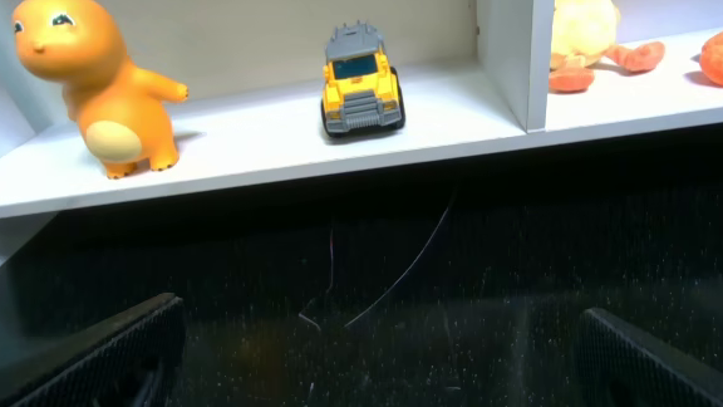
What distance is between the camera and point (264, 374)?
10.48 inches

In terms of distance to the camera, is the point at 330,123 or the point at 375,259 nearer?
the point at 330,123

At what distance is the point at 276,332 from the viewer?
294mm

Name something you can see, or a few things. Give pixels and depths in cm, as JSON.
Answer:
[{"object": "duck plush", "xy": [588, 25], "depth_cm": 32.2}, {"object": "yellow toy truck", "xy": [362, 82], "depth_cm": 30.5}]

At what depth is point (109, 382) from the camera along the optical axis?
73 millimetres

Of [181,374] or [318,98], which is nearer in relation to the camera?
[181,374]

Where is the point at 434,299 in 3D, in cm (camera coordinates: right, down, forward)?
(5.3, 6.9, 29.3)

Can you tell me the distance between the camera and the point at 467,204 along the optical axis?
1.243ft

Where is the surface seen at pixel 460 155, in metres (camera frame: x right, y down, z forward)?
(0.070, -0.035, 0.290)

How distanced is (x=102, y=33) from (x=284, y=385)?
270 mm

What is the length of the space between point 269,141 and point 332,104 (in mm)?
76

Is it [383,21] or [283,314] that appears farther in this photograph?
[383,21]

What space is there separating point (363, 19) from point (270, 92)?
127 millimetres

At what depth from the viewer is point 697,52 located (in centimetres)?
33.9

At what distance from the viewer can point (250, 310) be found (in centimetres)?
31.6

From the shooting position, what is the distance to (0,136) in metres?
0.44

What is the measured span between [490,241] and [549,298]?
69 mm

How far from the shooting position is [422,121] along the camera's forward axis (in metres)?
0.32
